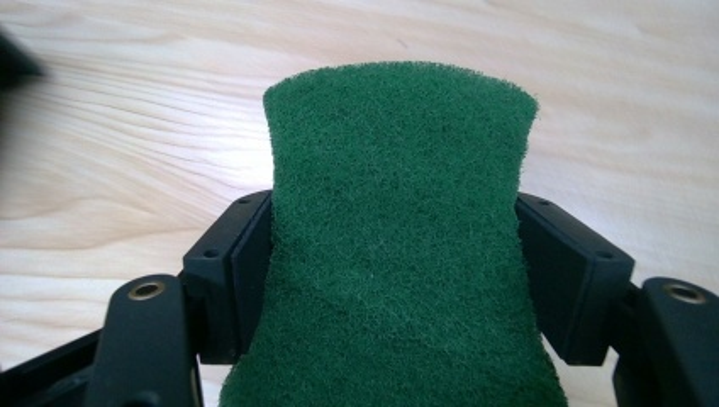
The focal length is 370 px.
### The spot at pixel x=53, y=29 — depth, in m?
0.204 metres.

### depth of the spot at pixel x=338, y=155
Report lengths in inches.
3.5 inches.

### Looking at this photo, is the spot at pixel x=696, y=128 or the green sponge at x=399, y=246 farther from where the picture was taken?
The spot at pixel x=696, y=128.

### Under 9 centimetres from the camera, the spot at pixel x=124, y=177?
No.

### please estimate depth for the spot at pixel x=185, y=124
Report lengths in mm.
175 millimetres.

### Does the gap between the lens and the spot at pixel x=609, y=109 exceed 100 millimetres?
Yes.

